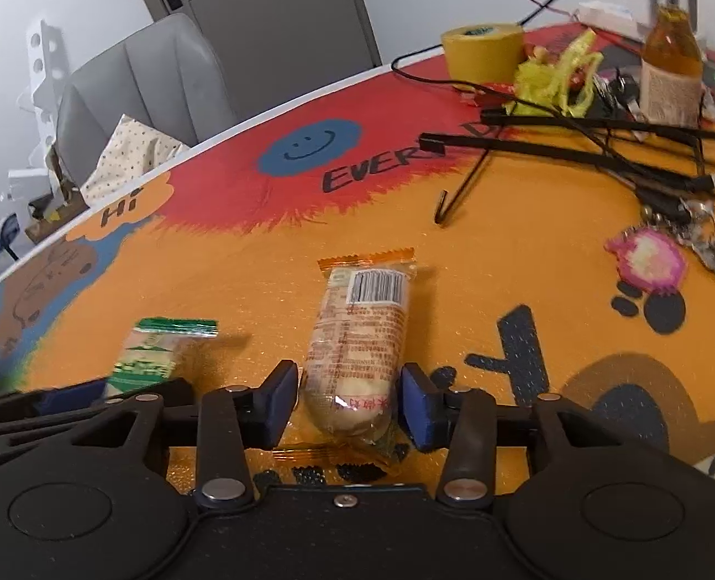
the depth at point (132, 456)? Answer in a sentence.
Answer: In this image, the depth of point (132, 456) is roughly 63 millimetres.
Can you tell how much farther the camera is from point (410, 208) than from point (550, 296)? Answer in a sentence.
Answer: The extra depth of point (410, 208) over point (550, 296) is 68 millimetres.
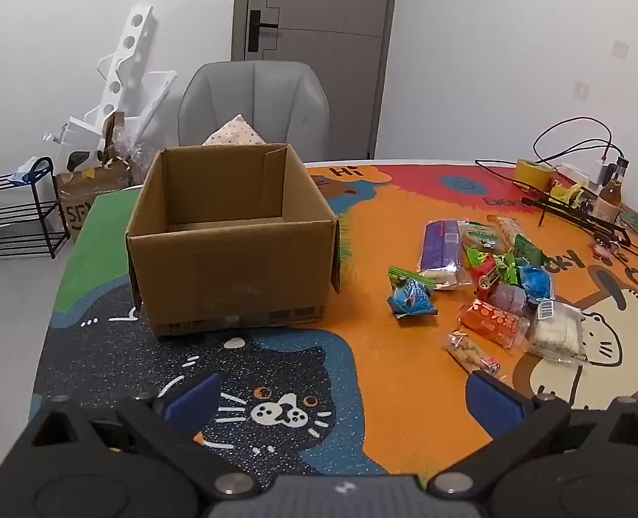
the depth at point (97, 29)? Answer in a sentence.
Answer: In this image, the depth of point (97, 29) is roughly 1380 millimetres.
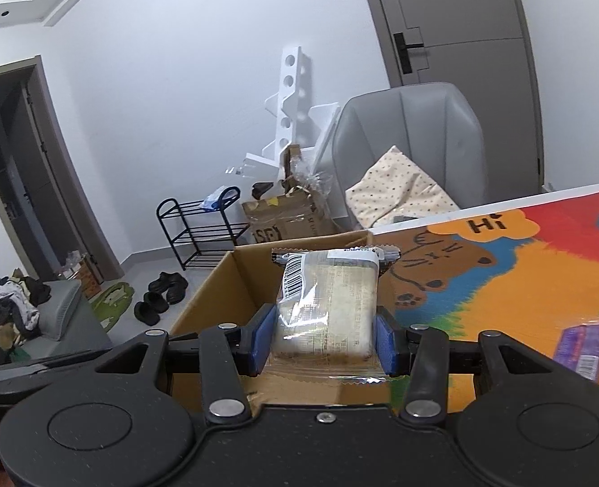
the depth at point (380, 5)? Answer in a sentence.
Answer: In this image, the depth of point (380, 5) is roughly 1440 millimetres.
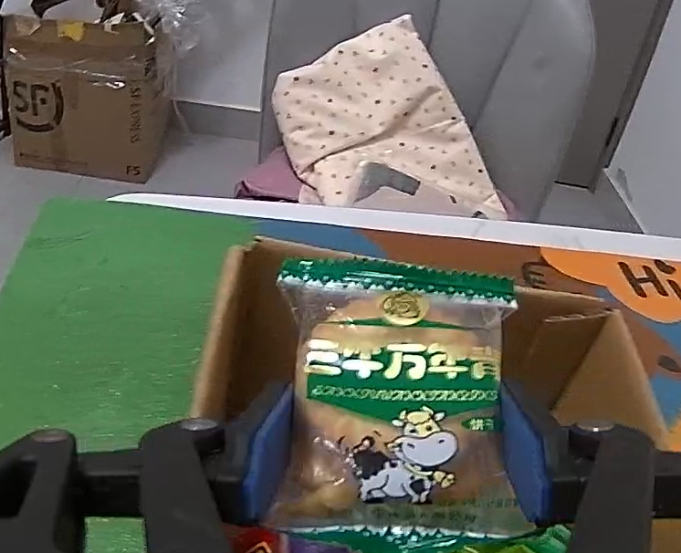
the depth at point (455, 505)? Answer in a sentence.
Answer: In this image, the depth of point (455, 505) is roughly 132 millimetres.
